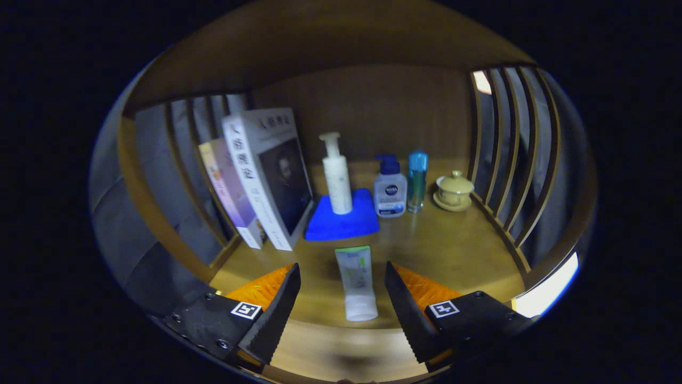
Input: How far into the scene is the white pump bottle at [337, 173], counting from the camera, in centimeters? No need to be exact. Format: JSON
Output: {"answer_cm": 31}
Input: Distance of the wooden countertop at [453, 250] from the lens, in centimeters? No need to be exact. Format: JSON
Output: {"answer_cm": 24}
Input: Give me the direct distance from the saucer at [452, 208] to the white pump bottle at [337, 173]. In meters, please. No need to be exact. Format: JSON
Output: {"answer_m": 0.24}
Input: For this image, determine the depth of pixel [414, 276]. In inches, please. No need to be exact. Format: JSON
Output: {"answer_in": 4}
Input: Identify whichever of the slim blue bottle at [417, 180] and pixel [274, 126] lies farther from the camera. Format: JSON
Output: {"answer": "slim blue bottle at [417, 180]"}
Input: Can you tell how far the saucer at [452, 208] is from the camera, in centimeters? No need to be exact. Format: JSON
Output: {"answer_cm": 31}
